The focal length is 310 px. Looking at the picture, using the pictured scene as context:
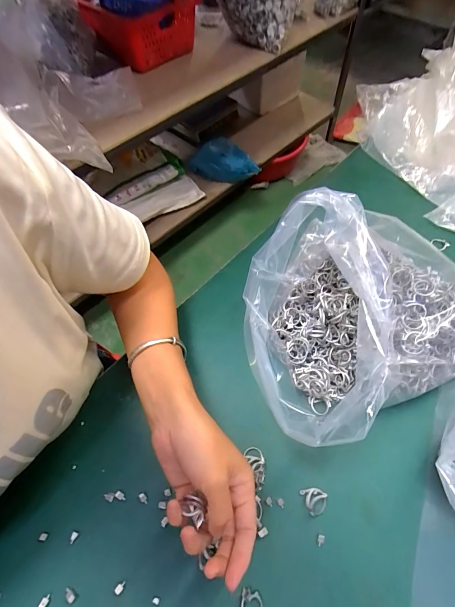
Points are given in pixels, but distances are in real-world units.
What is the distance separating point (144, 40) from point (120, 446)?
1.227 m

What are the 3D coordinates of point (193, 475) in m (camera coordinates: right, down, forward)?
(-0.025, 0.129, 0.235)

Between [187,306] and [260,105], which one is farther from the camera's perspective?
[260,105]

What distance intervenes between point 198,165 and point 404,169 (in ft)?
3.111

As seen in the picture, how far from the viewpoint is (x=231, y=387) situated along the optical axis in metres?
0.373

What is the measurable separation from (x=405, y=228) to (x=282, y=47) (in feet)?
3.330

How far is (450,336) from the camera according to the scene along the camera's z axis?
0.348 metres

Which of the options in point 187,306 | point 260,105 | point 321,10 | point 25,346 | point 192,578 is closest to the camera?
point 25,346

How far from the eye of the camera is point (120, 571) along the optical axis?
28.7 centimetres

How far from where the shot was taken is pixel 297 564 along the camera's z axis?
0.289 m

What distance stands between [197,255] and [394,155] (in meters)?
0.979

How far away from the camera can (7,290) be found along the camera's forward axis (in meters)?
0.202

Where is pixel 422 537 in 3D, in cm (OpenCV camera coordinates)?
(18.8, 22.5, 30.2)

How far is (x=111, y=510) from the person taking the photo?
0.309 meters

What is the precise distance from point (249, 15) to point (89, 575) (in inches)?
57.08

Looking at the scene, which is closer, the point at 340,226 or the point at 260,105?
the point at 340,226

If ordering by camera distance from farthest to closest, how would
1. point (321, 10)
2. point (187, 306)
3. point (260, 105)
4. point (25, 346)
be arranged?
1. point (260, 105)
2. point (321, 10)
3. point (187, 306)
4. point (25, 346)

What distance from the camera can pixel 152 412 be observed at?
0.272m

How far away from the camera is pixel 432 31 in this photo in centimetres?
167.7

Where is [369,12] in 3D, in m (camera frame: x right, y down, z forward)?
(0.810, -1.661, 1.790)

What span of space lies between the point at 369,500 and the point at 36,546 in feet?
1.058

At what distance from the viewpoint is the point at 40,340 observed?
229 millimetres

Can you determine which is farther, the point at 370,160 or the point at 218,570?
the point at 370,160
